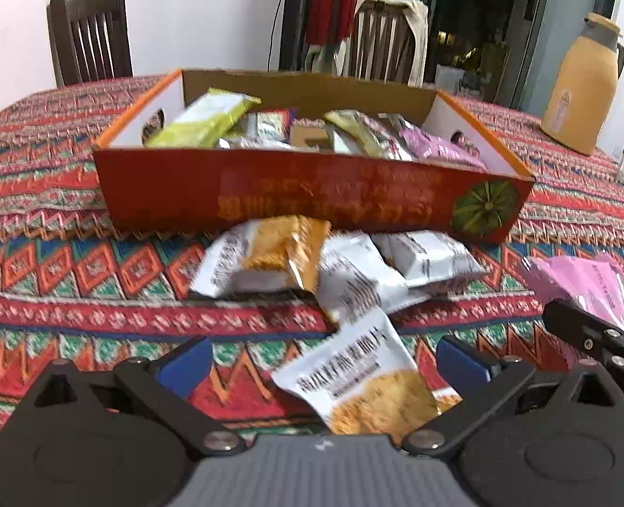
> i need the depth for the spot at pixel (510, 43)
Tell me briefly.
Looks like 113.8 inches.
> Of the two, the spot at pixel (385, 61) and the spot at pixel (116, 182), which one is farther back? Tell me briefly.
The spot at pixel (385, 61) lies farther out.
> Is the orange cardboard box at (312, 196) more than 4 inches from where the picture was taken? (Y/N)
Y
> How far back from the lens is the spot at pixel (414, 378)? Tell me briefly.
About 5.6 inches.
> Estimate the distance from the camera to the spot at pixel (412, 390). Tell me briefly.
I'd say 5.5 inches.
> Would you say the spot at pixel (138, 87) or the spot at pixel (376, 75) is farther from the camera? Tell me briefly.
Probably the spot at pixel (376, 75).
> Straight-line distance, the orange cardboard box at (312, 196) to the spot at pixel (376, 75)? Tell me briefly.
Roughly 60.9 inches in a straight line.
> Can you measure the spot at pixel (414, 378) to the spot at pixel (412, 390)? Tell me briefly.
It's about 0.2 inches.
